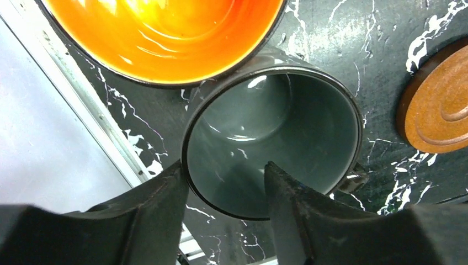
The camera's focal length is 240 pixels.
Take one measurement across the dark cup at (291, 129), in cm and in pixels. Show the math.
Real size ≈ 8.6 cm
Opposite edges: (189, 173), (355, 103)
Size in pixels = √((355 − 189)² + (173 − 103)²) = 180 px
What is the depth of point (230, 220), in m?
0.26
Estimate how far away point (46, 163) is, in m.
0.18
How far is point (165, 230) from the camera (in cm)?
10.0
